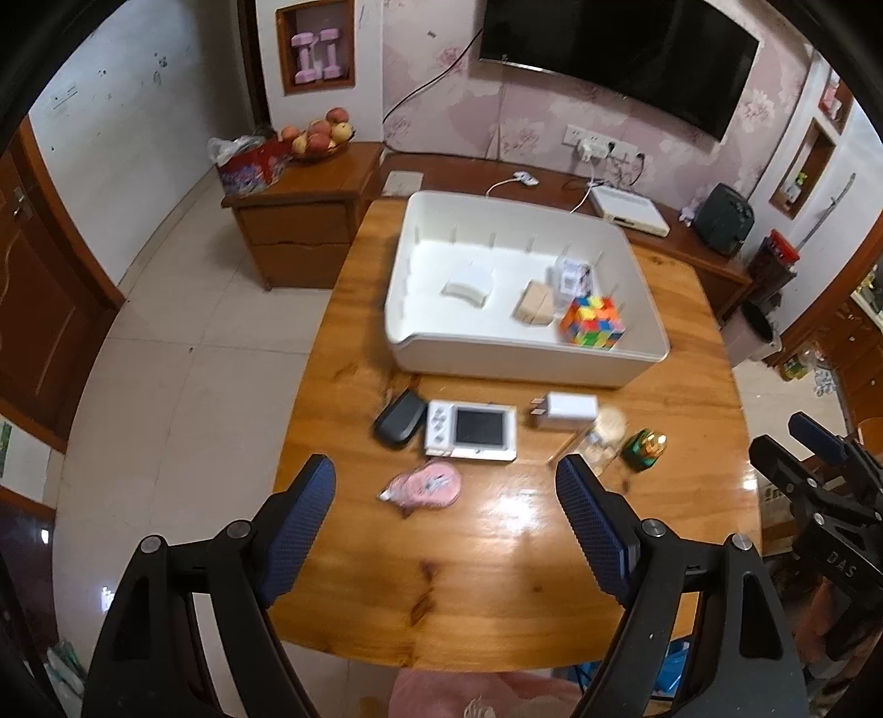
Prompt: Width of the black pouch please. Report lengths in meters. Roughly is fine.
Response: 0.04 meters.

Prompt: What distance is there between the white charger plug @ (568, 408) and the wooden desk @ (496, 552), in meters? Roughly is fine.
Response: 0.16 meters.

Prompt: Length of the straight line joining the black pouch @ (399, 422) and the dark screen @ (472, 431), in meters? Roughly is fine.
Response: 0.07 meters.

